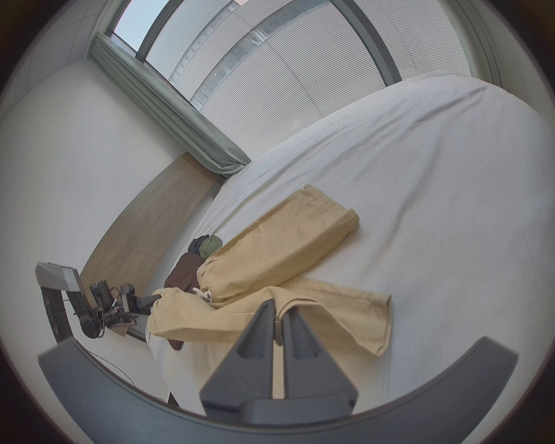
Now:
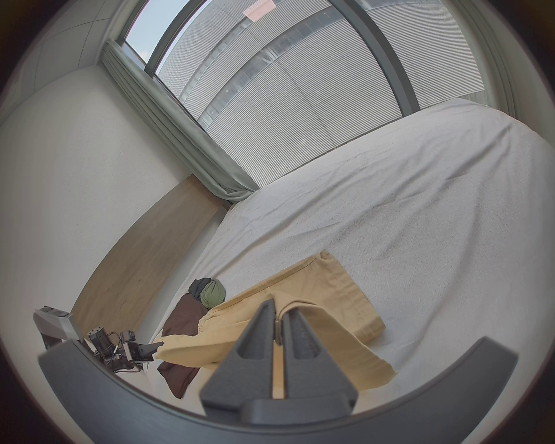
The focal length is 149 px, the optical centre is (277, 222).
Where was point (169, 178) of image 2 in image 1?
[164, 156]
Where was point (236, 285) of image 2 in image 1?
[231, 233]
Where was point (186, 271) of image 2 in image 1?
[184, 243]
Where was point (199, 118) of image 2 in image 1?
[190, 100]
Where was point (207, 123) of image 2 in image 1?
[199, 102]
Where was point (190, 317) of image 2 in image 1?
[189, 269]
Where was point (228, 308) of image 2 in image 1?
[224, 252]
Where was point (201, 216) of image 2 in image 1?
[197, 190]
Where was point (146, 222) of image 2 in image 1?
[144, 197]
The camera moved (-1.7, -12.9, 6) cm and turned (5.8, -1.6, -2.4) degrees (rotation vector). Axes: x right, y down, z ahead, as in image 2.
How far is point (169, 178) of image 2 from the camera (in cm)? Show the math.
Match in image 1: (164, 156)
Lens distortion: too large to triangulate
Depth by eye ≈ 107.5 cm
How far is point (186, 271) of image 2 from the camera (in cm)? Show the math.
Match in image 1: (184, 243)
Lens distortion: too large to triangulate
Depth by eye ≈ 95.7 cm
